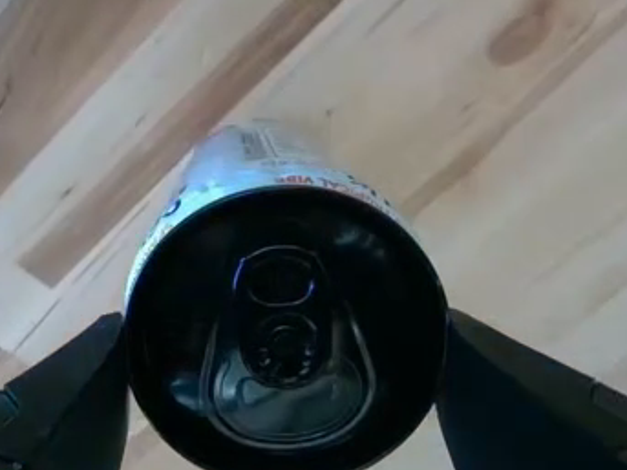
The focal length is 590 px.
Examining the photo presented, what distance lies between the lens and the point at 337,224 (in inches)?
3.77

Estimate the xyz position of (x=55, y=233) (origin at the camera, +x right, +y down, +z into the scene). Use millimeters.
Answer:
(-111, -1, 243)

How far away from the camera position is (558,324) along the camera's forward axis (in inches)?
13.49

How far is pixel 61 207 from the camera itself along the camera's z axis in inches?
9.41

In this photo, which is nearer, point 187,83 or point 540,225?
point 187,83

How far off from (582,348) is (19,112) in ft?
1.044

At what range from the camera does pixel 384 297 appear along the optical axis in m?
0.099

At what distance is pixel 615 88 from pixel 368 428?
0.800ft

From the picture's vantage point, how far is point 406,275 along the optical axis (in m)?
0.099

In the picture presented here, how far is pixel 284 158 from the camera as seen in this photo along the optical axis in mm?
110

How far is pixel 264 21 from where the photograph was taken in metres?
0.231

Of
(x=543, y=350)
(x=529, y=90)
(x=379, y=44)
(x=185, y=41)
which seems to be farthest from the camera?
(x=543, y=350)

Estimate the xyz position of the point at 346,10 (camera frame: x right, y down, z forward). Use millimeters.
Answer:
(12, -89, 238)

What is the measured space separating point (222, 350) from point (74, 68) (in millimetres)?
167

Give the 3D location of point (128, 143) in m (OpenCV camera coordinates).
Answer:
(-0.076, -0.038, 0.236)

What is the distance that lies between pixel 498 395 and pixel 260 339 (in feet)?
0.116

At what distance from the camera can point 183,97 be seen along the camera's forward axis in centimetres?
23.5

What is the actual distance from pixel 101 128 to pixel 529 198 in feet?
0.662

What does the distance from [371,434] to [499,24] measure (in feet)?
0.684

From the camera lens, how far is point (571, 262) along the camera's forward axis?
0.326 m

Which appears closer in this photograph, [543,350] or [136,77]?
[136,77]

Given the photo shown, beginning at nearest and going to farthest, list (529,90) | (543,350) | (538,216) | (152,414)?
(152,414) → (529,90) → (538,216) → (543,350)

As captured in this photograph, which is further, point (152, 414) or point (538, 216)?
point (538, 216)
